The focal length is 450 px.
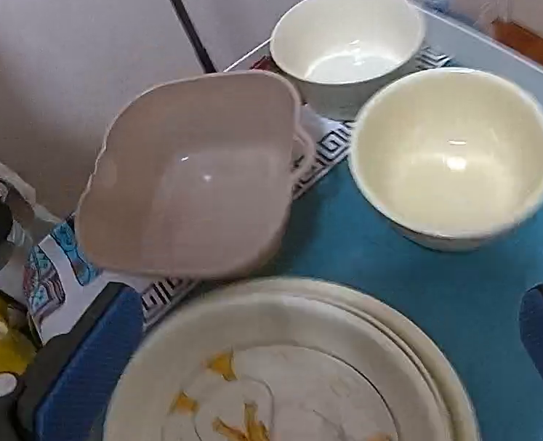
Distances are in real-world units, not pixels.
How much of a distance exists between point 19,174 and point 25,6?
33.4cm

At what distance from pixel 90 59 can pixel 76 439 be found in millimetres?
764

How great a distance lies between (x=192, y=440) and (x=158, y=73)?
0.73m

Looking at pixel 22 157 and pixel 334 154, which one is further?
pixel 22 157

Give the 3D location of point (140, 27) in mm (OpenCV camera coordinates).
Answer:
(-243, -334, 718)

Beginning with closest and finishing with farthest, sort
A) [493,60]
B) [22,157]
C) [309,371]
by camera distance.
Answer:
[309,371], [493,60], [22,157]

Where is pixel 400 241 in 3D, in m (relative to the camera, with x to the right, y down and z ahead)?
(0.079, 0.014, 0.266)

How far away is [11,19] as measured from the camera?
57.1 cm

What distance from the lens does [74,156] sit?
82.9 centimetres

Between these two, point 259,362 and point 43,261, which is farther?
point 43,261

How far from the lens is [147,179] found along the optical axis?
326 mm

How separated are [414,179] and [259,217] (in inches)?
4.13

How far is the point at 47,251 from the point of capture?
33.2 centimetres

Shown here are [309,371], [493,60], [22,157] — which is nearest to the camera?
[309,371]

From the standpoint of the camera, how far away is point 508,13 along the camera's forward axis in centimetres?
121.8

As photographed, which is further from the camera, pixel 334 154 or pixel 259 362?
pixel 334 154

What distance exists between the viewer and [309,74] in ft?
1.07

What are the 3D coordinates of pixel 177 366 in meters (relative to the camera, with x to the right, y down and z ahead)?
(-0.052, 0.080, 0.229)

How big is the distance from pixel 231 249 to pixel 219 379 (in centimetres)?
9.2

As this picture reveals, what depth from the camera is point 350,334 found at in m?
0.21

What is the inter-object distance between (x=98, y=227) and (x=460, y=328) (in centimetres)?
23.0

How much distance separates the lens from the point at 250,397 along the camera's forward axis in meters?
0.22

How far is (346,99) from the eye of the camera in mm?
296
